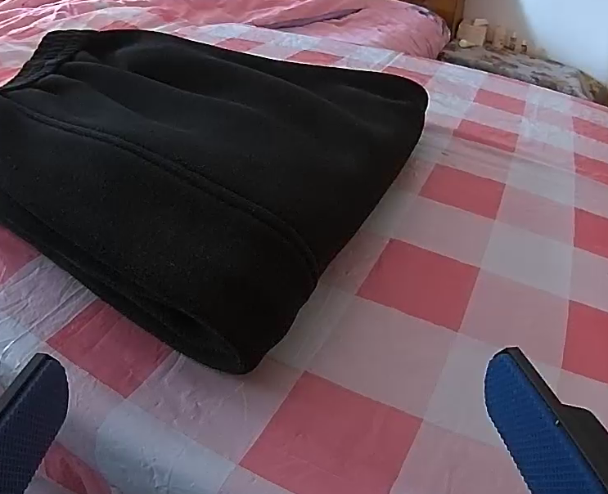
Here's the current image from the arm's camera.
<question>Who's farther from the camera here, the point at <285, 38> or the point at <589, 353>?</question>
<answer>The point at <285, 38></answer>
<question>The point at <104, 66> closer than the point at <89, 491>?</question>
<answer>No</answer>
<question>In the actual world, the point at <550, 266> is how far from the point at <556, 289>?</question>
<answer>0.9 in</answer>
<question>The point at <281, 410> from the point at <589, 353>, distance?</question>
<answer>6.2 in</answer>
